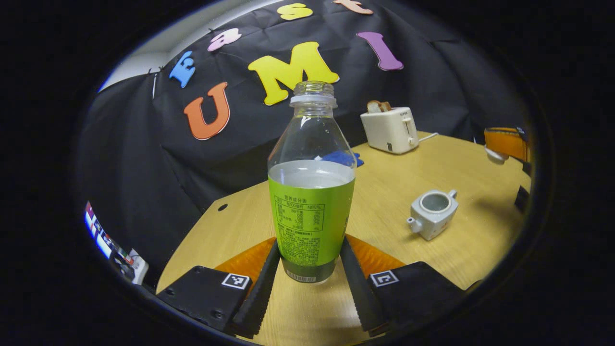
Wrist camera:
How do the toaster at pixel (390, 129) and the teapot at pixel (432, 213) compare, which is closer to the camera?
Answer:
The teapot.
What distance is the table at pixel (408, 168) from the camera at?
Answer:
0.358 metres.
What's the range from the camera to point (224, 151)?
Answer:
0.631 metres.
Is point (386, 82) in excess of 1 metre from the lens? Reply YES or NO.
Answer:
NO.
Judge whether point (302, 93) lies more than 0.2 metres away from the camera. Reply YES or NO.
Answer:
NO.
Estimate the real-world distance between point (185, 241) and the toaster at pixel (390, 129).
Answer:
0.806 metres.
which is nearer, point (381, 125) or point (218, 112)
Answer:
Point (381, 125).
Which one's nearer, point (248, 157) or point (185, 241)?
Answer:
Point (185, 241).
